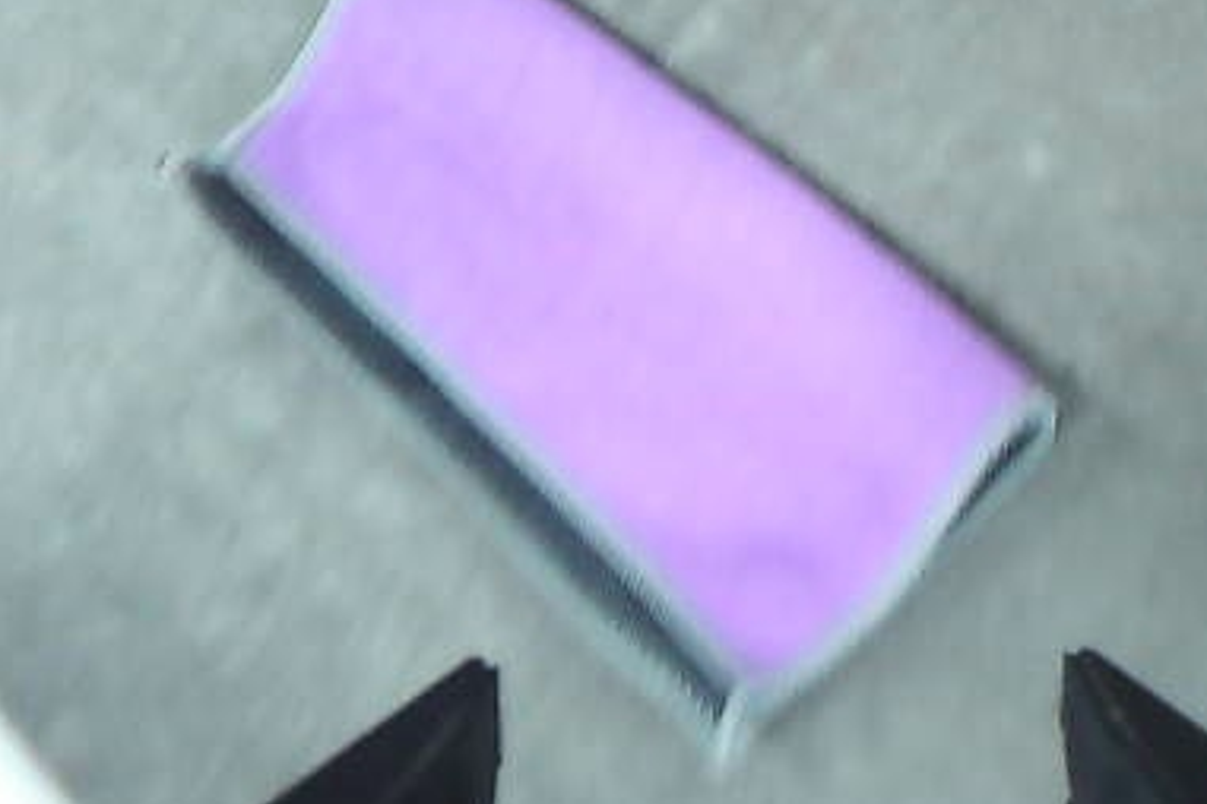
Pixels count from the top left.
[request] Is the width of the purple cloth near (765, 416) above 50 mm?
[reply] yes
